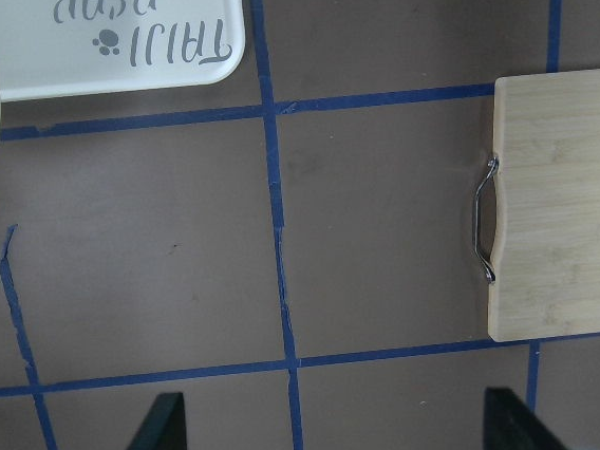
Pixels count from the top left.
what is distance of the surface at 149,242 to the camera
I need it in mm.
approx. 431 millimeters
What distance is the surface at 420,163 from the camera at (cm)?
approx. 42.4 centimeters
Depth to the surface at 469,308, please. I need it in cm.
approx. 46.6 centimeters
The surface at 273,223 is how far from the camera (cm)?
approx. 43.3 centimeters
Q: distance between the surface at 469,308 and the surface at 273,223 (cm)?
approx. 20.5 centimeters
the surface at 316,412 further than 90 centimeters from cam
no
